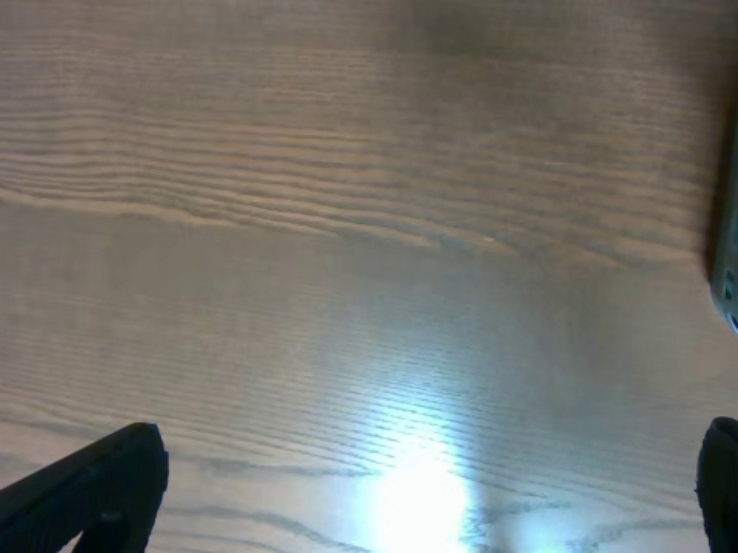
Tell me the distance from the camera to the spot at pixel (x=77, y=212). about 17 in
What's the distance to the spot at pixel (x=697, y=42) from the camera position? about 13 in
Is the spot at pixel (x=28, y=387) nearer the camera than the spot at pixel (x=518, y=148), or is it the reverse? the spot at pixel (x=518, y=148)
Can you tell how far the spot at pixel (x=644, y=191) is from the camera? about 14 in
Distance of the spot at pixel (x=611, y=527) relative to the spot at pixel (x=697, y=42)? about 14 in
